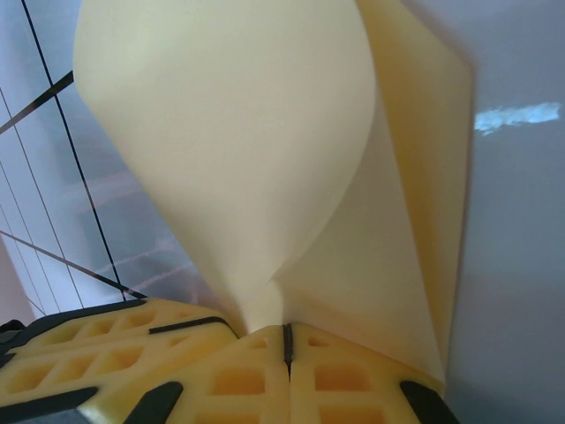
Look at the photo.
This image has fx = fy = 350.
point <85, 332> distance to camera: 10.7 cm
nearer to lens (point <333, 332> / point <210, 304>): point <333, 332>
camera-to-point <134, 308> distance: 11.7 cm
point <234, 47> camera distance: 7.4 cm
